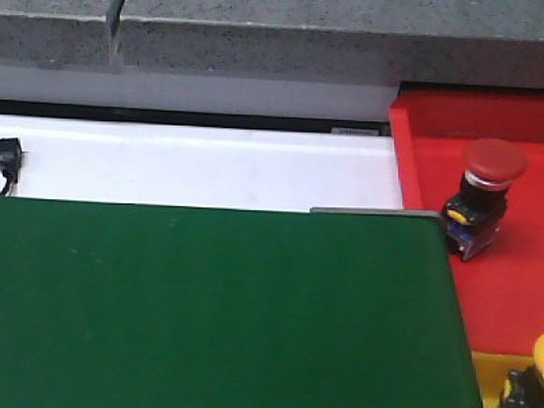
[request] Find the true width of the red-capped button. A rough figure will do.
[reply] 0.04 metres.
[request] Give me the depth of the red-capped button. A rough figure will do.
[reply] 0.41 metres.
